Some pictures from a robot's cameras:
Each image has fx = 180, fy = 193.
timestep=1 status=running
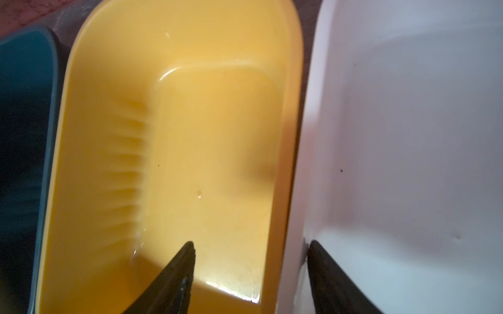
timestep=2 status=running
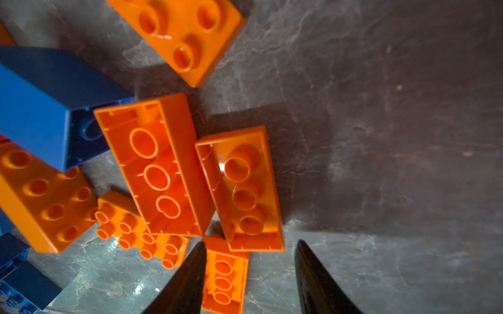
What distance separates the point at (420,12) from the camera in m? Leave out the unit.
0.060
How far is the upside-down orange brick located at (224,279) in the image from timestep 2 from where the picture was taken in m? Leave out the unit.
0.121
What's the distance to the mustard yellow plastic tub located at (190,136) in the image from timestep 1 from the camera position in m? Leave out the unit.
0.156
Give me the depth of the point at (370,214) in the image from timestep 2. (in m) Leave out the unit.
0.093
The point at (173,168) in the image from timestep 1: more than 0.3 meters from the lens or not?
No
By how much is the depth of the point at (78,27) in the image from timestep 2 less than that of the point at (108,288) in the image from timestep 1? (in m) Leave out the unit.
0.071
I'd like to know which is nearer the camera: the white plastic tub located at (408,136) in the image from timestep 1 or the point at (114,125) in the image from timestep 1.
white plastic tub located at (408,136) in the image from timestep 1
